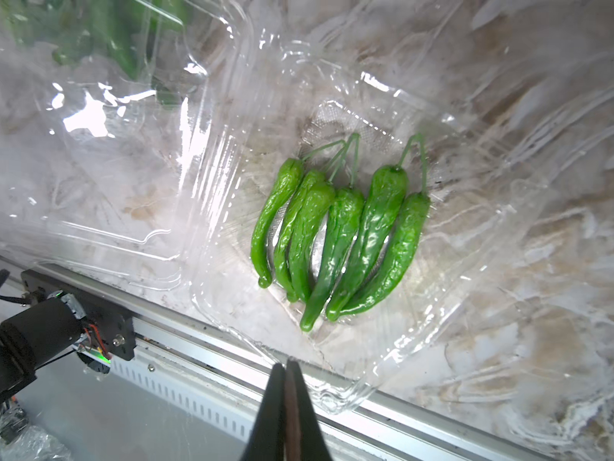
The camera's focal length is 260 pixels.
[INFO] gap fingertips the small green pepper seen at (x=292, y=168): 121 mm
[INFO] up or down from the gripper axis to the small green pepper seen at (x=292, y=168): up
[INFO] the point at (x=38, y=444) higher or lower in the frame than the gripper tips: lower
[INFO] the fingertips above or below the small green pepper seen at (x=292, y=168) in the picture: below
